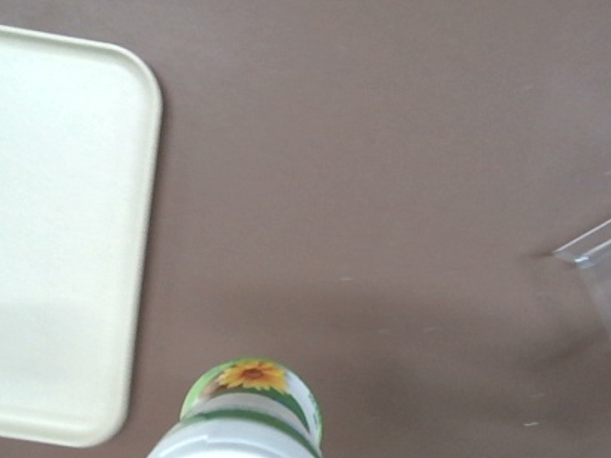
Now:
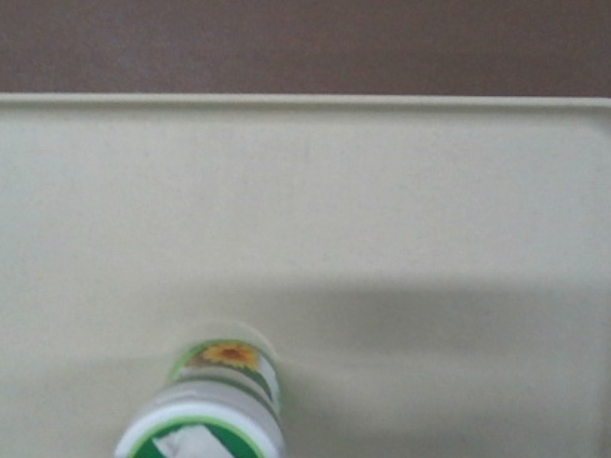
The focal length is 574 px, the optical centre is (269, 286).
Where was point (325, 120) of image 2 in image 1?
out of view
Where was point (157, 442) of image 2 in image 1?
moved
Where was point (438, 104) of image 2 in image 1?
[22, 32]
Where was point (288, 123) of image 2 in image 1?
out of view
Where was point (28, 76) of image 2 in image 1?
out of view
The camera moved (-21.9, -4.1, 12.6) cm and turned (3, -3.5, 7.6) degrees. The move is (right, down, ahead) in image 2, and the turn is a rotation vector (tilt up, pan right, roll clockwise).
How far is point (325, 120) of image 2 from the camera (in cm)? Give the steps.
In image 1: out of view, so can't triangulate
Estimated depth ≈ 24.0 cm
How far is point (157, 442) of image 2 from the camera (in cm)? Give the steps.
In image 1: it moved, so can't triangulate
Estimated depth ≈ 14.3 cm
